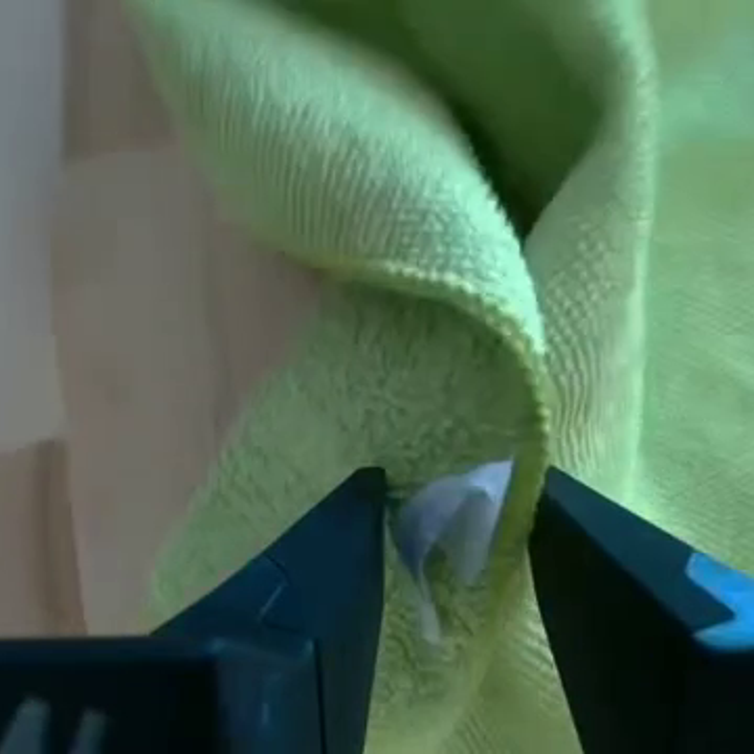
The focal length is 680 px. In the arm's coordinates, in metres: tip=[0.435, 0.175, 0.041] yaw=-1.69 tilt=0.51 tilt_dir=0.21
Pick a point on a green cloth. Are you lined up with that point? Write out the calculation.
Green cloth: at (522, 128)
Going straight down, the gripper lands at: (456, 495)
Gap right in the image ≈ 0.011 m
Gap up in the image ≈ 0.073 m
Image right, in the arm's axes = (cos(yaw), sin(yaw)) = (cos(-1.69), sin(-1.69)) = (-0.119, -0.993)
Image up, in the arm's axes = (-sin(yaw), cos(yaw)) = (0.993, -0.119)
Move = gap right × image right + gap up × image up = 0.011 × (-0.119, -0.993) + 0.073 × (0.993, -0.119) = (0.071, -0.020) m
Goal = tip + move = (0.435, 0.175) + (0.071, -0.020) = (0.506, 0.155) m
Distance to move = √(0.071² + (-0.020)²) = 0.074 m
Lined up (within 0.02 m)? 0.074 ≥ 0.02, so no
